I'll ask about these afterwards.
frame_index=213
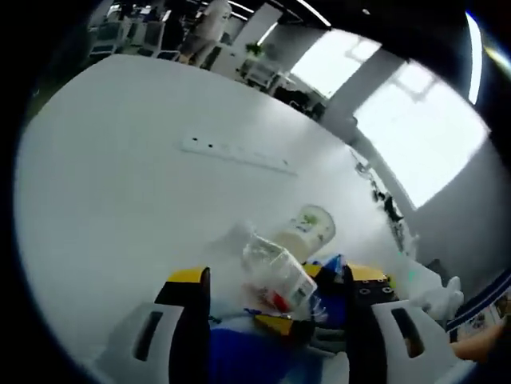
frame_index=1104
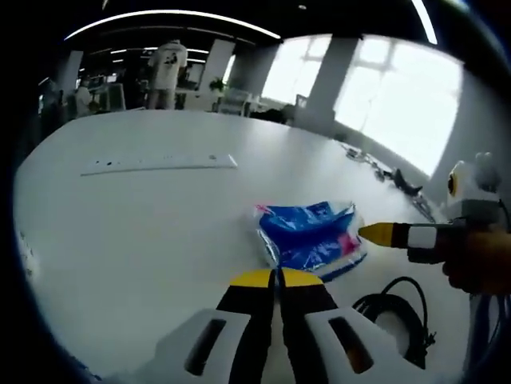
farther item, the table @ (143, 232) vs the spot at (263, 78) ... The spot at (263, 78)
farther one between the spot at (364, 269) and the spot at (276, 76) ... The spot at (276, 76)
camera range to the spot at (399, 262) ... 20 centimeters
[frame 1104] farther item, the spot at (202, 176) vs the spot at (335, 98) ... The spot at (335, 98)
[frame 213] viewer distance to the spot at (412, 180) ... 164 centimeters
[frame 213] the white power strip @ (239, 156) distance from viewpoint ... 33 centimeters
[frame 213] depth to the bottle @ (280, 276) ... 17 centimeters
